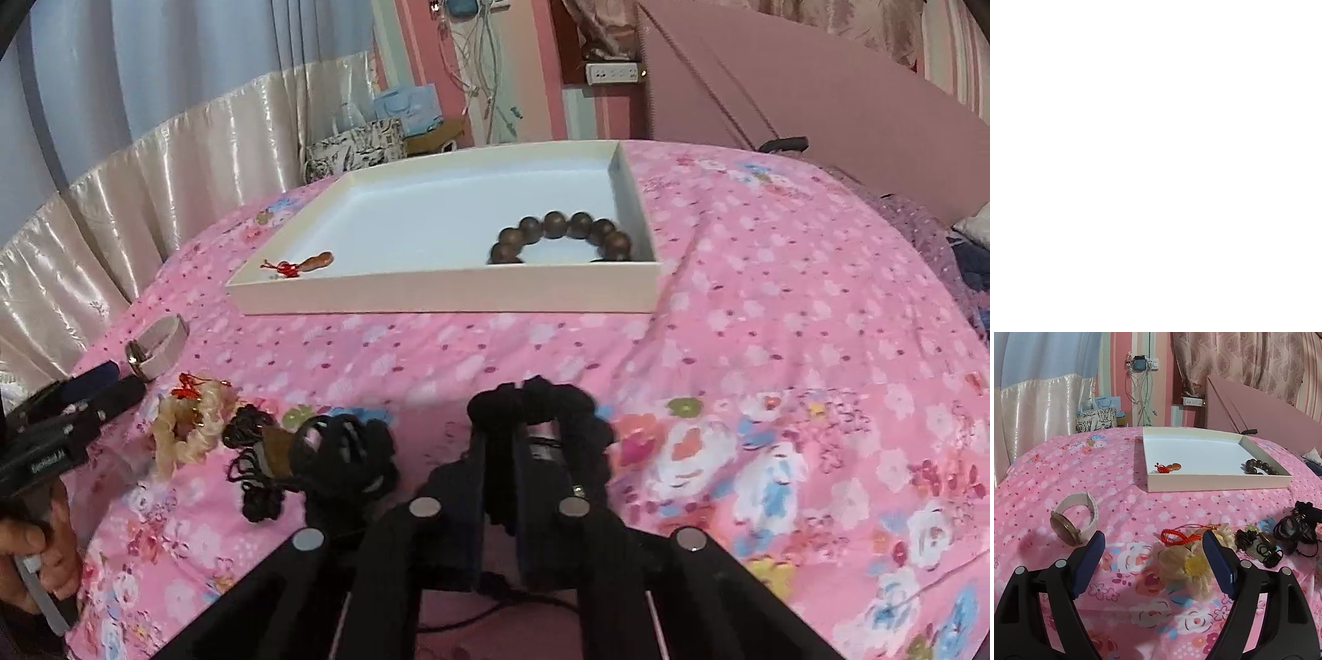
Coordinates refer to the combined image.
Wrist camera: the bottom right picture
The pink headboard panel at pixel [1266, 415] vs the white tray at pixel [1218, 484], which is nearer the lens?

The white tray.

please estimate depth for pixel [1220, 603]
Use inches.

4.5 inches.

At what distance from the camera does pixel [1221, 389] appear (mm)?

867 millimeters.

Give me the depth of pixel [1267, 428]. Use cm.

103.0 centimeters.

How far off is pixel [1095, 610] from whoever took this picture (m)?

0.105 meters.

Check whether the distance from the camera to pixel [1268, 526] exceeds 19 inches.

No.

